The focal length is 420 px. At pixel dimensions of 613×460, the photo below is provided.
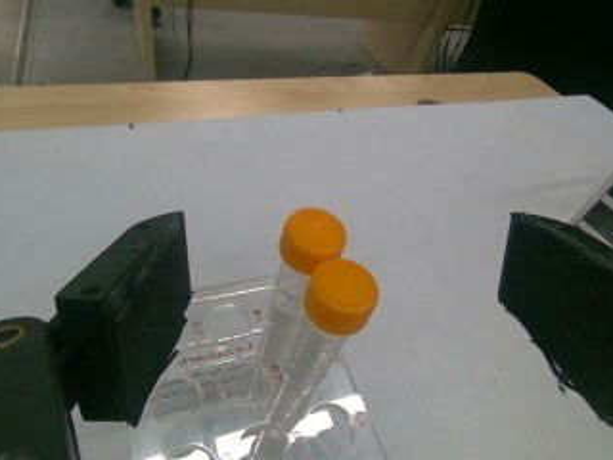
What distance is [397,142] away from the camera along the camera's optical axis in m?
0.399

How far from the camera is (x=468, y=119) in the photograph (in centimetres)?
45.8

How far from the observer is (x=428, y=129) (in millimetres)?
429

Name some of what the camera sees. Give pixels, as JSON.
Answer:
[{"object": "clear plastic rack", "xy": [223, 382]}]

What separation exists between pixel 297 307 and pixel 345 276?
0.104 ft

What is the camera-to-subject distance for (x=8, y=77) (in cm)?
148.6

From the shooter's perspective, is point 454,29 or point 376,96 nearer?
point 376,96

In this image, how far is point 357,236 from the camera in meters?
0.304

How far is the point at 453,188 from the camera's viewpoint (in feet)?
1.205

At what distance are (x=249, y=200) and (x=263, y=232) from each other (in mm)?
33

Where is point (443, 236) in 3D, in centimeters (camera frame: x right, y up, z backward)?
(10.6, -0.5, -32.2)

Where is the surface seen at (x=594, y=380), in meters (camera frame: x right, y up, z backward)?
(0.052, -0.027, -0.075)

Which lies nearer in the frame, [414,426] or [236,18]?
[414,426]

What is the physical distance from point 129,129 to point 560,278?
33.4 cm

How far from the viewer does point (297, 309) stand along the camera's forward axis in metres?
0.148

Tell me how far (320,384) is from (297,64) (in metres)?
1.979

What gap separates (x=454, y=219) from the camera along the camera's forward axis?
0.339m
